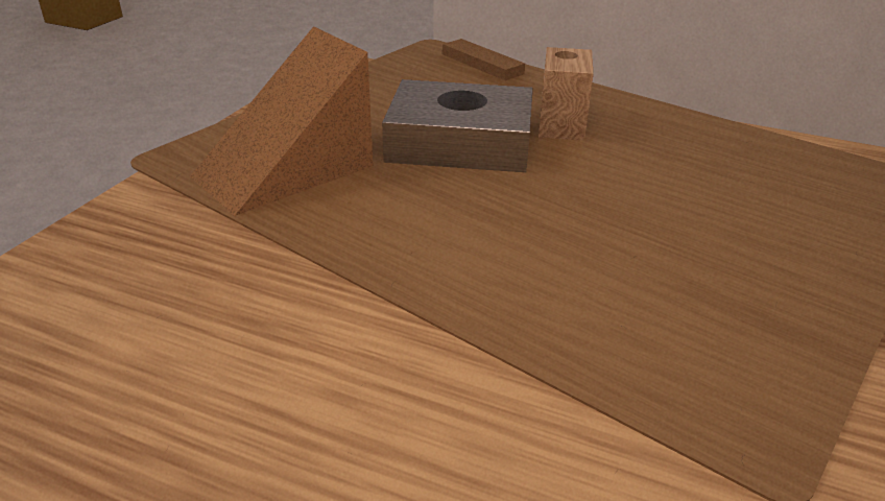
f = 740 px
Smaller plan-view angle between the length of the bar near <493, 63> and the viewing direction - 41 degrees
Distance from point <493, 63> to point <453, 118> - 0.221 m
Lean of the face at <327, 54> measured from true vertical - 52 degrees
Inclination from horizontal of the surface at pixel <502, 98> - 0 degrees
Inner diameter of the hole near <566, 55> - 0.023 m
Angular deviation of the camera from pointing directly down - 55 degrees
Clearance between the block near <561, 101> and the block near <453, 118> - 0.009 m
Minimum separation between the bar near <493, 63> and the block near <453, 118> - 0.115 m
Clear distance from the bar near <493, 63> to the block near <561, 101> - 0.088 m
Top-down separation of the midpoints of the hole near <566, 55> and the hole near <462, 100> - 0.112 m
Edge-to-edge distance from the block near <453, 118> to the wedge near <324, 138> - 0.011 m
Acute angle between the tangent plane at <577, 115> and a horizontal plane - 90 degrees
